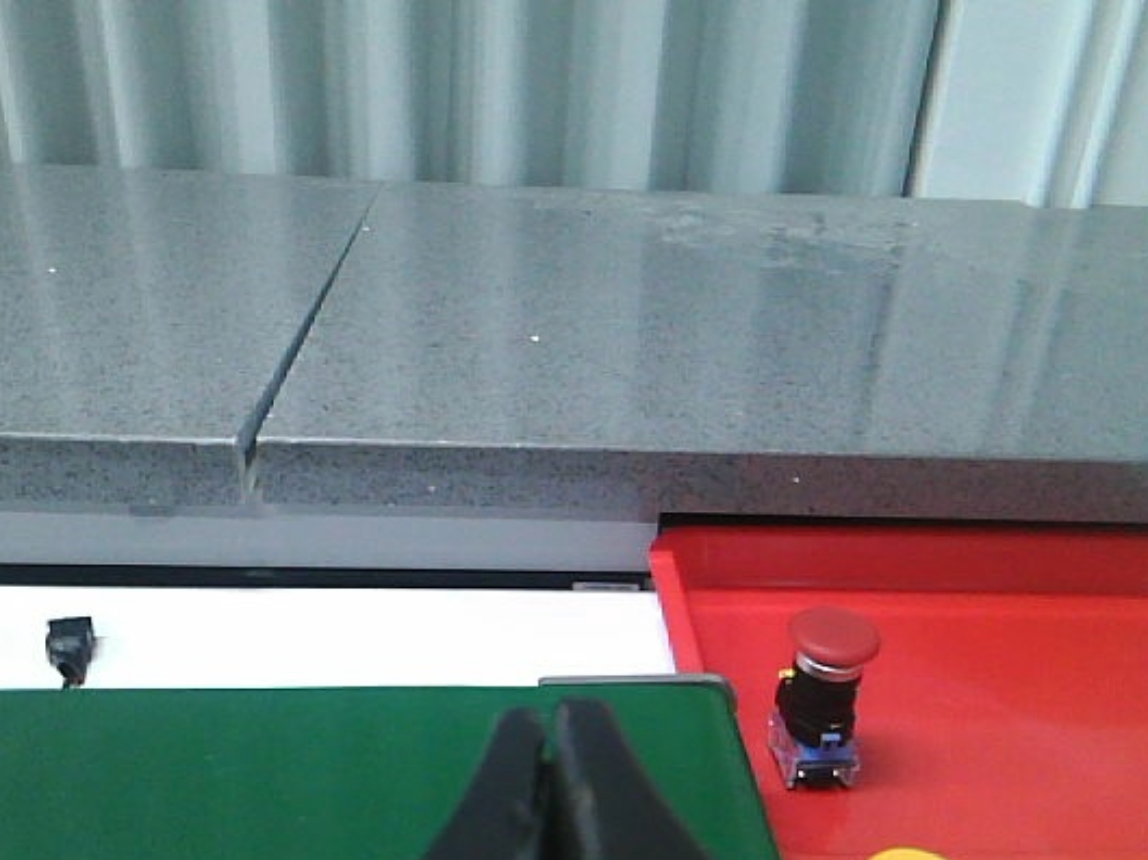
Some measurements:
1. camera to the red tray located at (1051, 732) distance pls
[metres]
Roughly 0.518m.
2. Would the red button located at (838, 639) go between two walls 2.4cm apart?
No
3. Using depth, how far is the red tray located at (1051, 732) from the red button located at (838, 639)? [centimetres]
~14.7cm
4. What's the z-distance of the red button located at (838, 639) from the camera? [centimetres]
I'd estimate 45.2cm.
